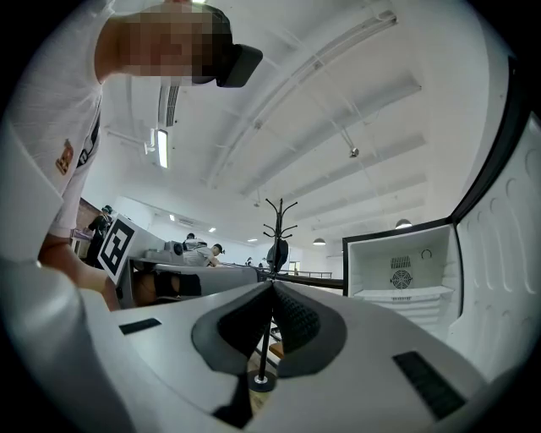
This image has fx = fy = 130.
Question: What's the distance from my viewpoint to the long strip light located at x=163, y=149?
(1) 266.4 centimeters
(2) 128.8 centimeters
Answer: (1) 266.4 centimeters

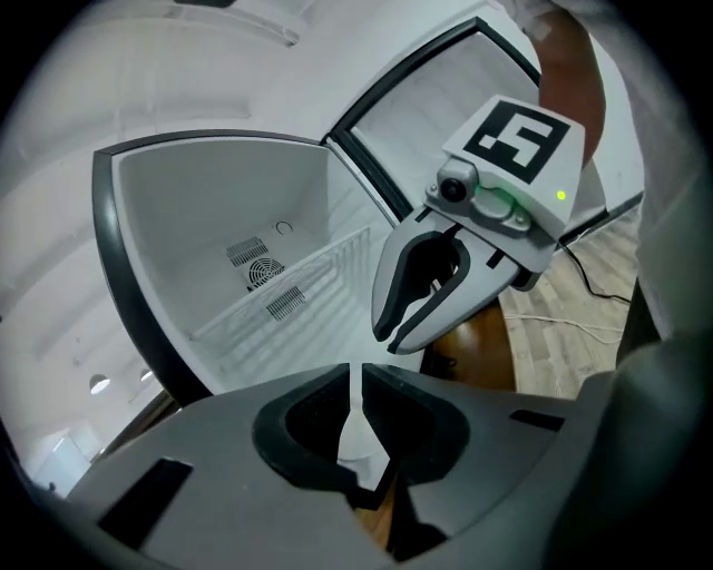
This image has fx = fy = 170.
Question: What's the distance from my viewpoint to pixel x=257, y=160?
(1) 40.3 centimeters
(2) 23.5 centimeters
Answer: (2) 23.5 centimeters

